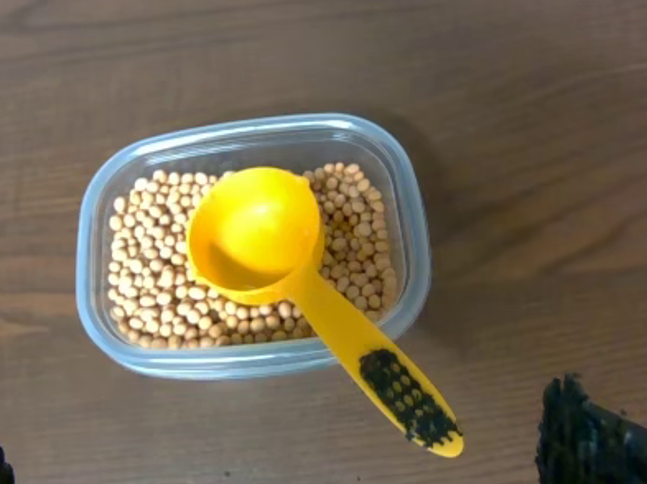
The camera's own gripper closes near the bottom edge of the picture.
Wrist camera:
How far is it, along the gripper's heading, from the fingertips to the yellow scoop at (256, 229)?
A) 9.2 cm
B) 18.1 cm
B

For this frame, decide whether the end effector is aligned with the yellow scoop at (256, 229) to within 1 cm.
A) No
B) Yes
A

